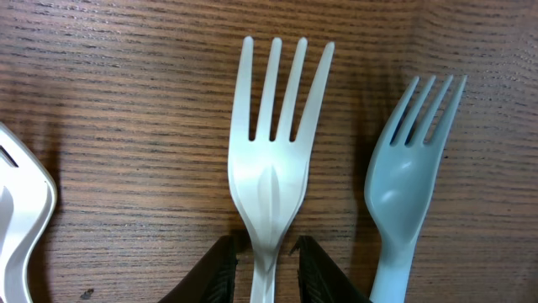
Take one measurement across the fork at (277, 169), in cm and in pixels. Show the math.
True span ≈ 2.6 cm
Edge pixels: (228, 159), (306, 175)
Span in pixels = √((306 − 228)² + (175 − 159)²) = 80 px
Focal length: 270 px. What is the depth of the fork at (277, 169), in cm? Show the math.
Distance from the camera = focal length × true span ÷ span in pixels = 270 × 2.6 ÷ 80 = 8.8 cm
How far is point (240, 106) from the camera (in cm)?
8.3
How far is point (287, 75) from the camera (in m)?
0.08
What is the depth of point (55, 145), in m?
0.08
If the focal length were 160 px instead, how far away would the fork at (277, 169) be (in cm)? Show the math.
Distance from the camera = focal length × true span ÷ span in pixels = 160 × 2.6 ÷ 80 = 5.2 cm
